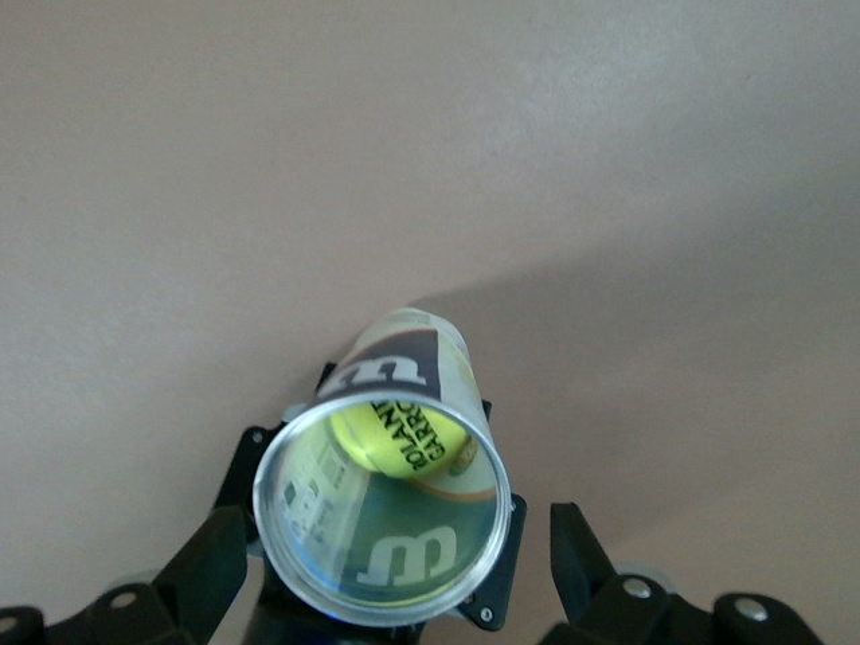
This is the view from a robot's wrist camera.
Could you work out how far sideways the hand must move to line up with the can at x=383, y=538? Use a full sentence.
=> Seen from the wrist camera, the can is offset from the fingertips by 7 millimeters left.
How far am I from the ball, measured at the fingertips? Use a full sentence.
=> Distance from the claw tips to the ball is estimated at 41 millimeters.
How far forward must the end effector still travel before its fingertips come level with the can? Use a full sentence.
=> Projected onto the approach axis, the distance from the fingertips to the can comes to 17 millimeters.
